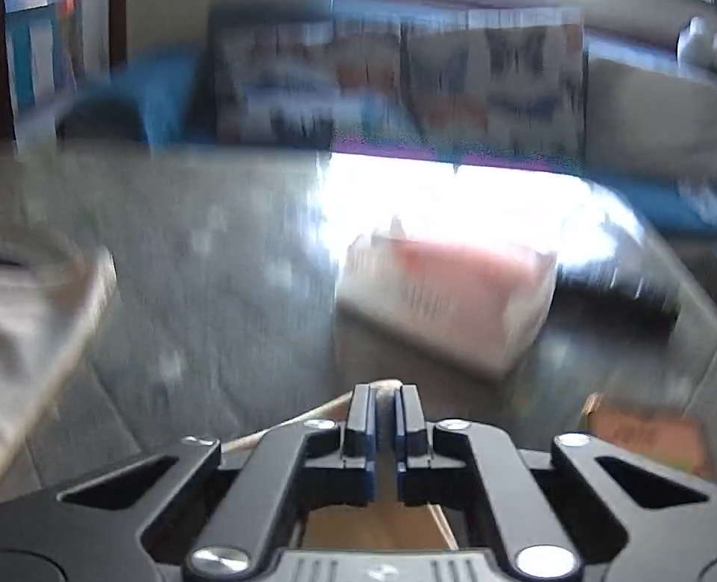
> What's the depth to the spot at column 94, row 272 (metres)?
0.360
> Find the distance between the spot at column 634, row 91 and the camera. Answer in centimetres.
169.4
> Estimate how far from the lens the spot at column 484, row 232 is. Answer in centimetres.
32.4
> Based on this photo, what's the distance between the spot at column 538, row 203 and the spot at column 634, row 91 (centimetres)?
153.8
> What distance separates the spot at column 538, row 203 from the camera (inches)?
20.9
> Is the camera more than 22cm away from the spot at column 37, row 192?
yes
